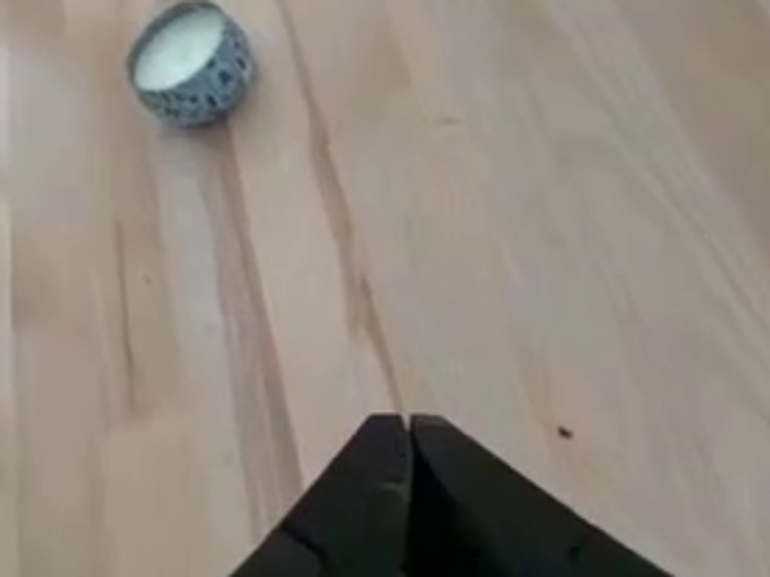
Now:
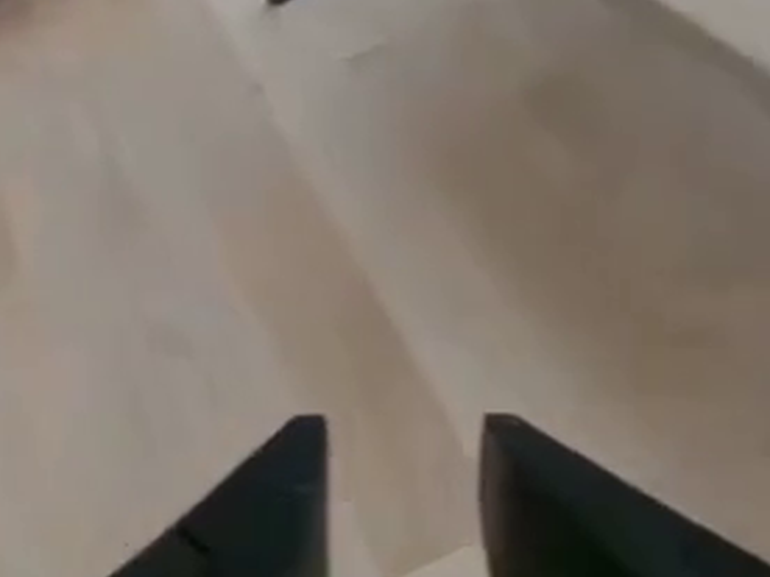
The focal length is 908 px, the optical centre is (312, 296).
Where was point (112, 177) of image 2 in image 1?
out of view
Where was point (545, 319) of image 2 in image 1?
out of view
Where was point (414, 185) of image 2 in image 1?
out of view
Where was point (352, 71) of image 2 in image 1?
out of view
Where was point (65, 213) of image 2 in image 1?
[456, 24]
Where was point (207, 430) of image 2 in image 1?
[630, 242]
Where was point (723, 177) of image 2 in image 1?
out of view
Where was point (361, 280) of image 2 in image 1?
out of view
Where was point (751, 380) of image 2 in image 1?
out of view
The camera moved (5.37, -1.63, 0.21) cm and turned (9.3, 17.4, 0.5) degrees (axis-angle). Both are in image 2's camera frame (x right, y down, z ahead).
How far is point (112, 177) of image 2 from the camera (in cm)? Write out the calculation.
In image 1: out of view, so can't triangulate
Estimated depth ≈ 44.8 cm
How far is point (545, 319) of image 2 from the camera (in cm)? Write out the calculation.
In image 1: out of view, so can't triangulate
Estimated depth ≈ 35.7 cm
